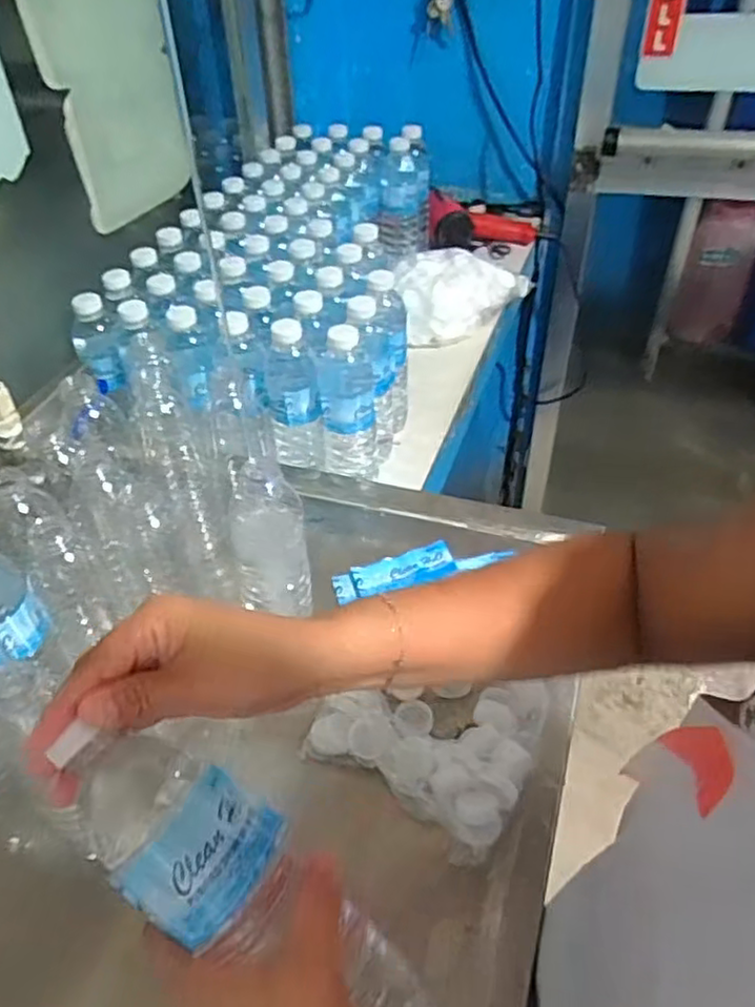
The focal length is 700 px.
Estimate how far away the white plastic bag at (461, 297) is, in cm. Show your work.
Edge pixels: (395, 287), (528, 287)
Real size: about 20.4 cm
Size in the image = 528 - 395 = 133 px
Depth = focal length * real size / size in the image = 700 * 20.4 / 133 = 107.4 cm
